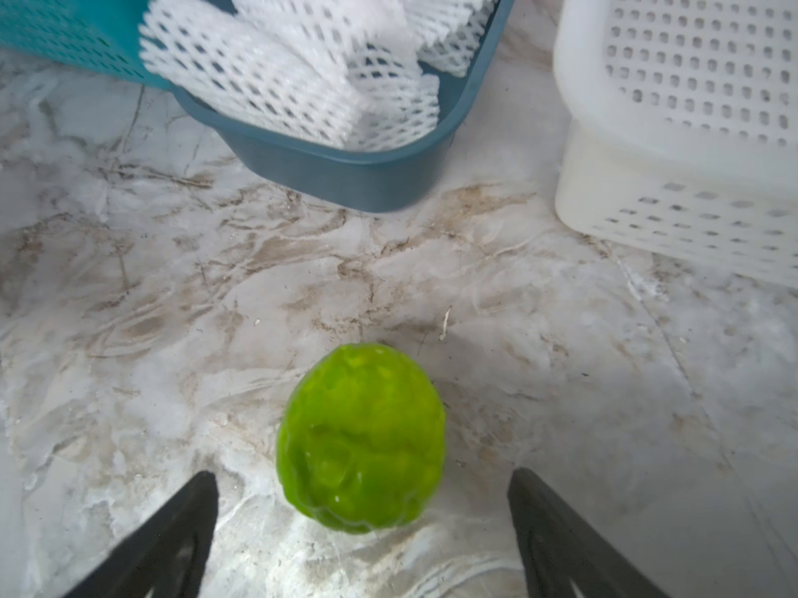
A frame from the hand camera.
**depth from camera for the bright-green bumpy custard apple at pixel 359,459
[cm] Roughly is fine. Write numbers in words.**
Eleven centimetres.

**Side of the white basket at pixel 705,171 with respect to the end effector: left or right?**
Right.

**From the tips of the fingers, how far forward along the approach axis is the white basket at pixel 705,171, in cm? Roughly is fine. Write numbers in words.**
Three centimetres.

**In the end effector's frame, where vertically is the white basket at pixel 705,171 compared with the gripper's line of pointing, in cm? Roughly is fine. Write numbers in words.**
Up: eight centimetres.

